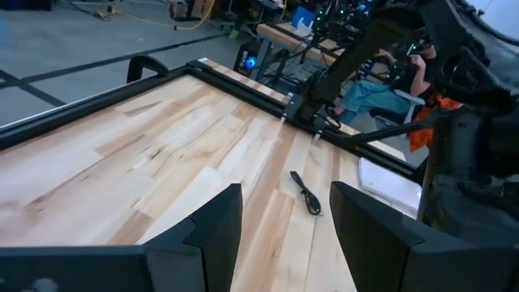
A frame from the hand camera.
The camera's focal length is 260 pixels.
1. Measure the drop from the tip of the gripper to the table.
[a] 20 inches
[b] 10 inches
[b]
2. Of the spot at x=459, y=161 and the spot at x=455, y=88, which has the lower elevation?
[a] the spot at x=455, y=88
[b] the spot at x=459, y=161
[b]
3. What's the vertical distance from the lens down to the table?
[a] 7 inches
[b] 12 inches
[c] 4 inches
[b]
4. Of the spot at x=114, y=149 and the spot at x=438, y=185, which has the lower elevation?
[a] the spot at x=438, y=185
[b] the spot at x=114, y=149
[b]
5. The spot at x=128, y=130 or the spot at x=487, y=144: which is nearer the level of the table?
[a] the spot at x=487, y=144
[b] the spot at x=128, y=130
[b]
